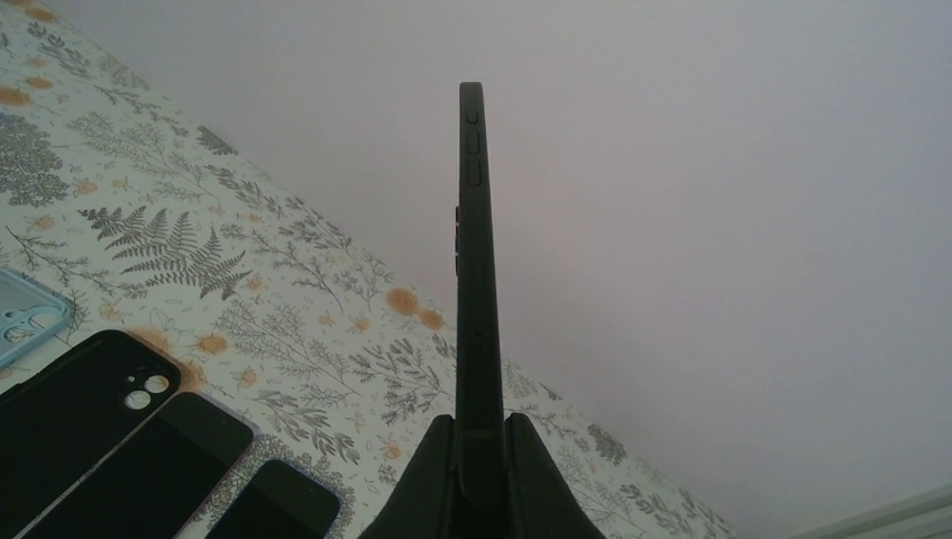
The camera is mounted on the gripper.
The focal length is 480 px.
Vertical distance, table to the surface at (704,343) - 0.179 m
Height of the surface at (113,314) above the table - 0.000 m
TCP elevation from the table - 0.333 m
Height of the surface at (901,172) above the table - 0.393 m
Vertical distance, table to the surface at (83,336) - 0.000 m
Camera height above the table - 0.412 m
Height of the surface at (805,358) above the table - 0.231 m
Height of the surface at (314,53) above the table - 0.174 m
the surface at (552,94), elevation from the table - 0.285 m
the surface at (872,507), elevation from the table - 0.146 m
